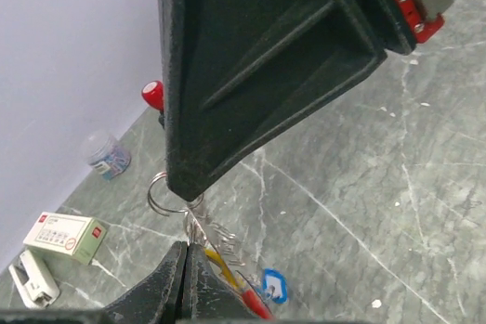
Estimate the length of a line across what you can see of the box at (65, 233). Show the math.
Physical span ~ 5.6 cm
Endpoints: (59, 254), (71, 215)
Apparent span = sqrt((71 - 59)**2 + (254 - 215)**2) = 41 px
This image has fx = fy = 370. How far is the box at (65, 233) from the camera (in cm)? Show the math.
Depth = focal length * physical span / apparent span = 370 * 5.6 / 41 = 50.5 cm
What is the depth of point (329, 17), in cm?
10.3
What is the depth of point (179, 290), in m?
0.100
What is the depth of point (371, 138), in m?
0.387
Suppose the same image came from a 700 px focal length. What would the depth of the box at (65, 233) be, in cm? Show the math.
Depth = focal length * physical span / apparent span = 700 * 5.6 / 41 = 95.6 cm
